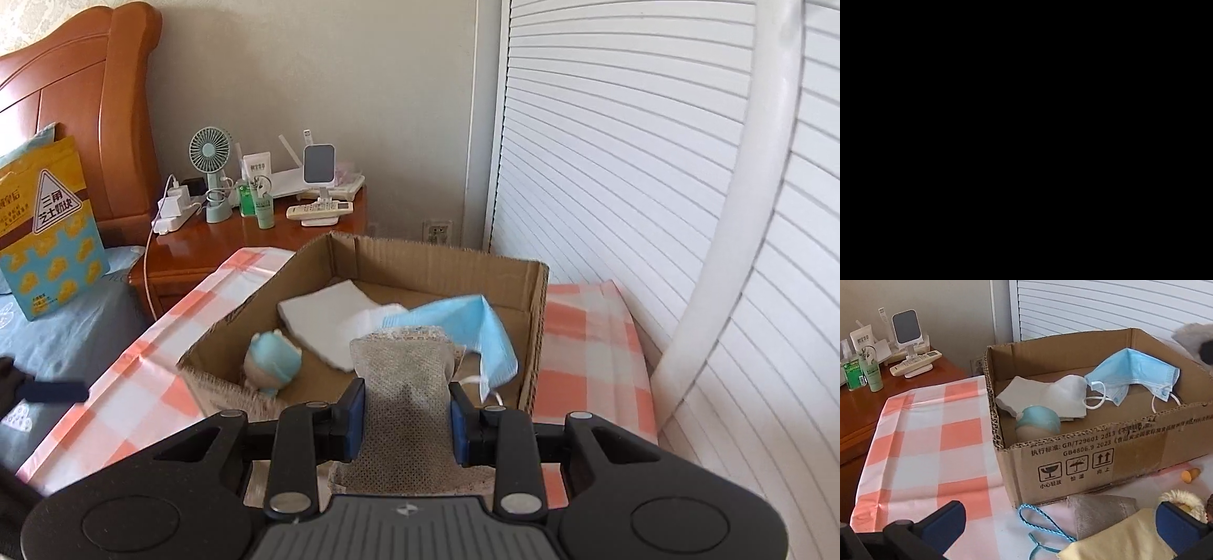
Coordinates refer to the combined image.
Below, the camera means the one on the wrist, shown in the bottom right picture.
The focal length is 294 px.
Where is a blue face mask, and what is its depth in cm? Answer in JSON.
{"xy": [1133, 377], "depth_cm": 40.9}
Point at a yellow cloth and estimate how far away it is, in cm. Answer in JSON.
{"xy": [1119, 553], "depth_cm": 19.5}
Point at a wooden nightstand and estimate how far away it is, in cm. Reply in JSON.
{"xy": [856, 410], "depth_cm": 52.2}
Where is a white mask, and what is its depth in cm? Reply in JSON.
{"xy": [1053, 399], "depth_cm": 37.1}
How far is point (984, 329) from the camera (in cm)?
99.8
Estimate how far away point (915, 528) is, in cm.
9.2
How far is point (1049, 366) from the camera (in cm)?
45.9
